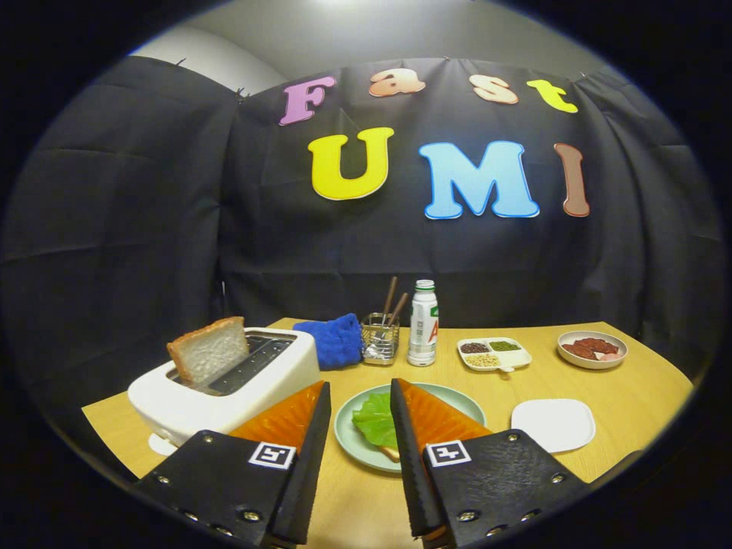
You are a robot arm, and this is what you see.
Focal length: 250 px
Camera distance of the toaster at pixel (227, 393)? In millimetres, please. Digits only.
157
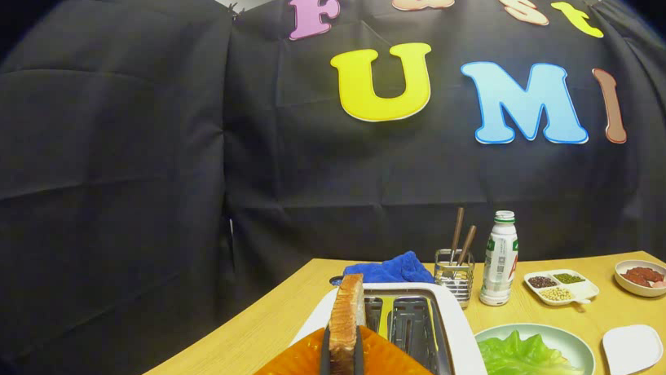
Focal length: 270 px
Camera distance of the toaster at pixel (460, 345)? In millimetres, please. Digits only.
123
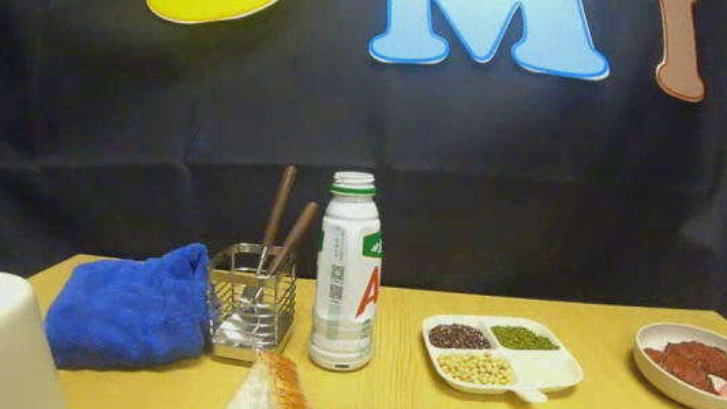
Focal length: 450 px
Camera distance of the spot at (276, 336)? In millimetres, please. Digits only.
405
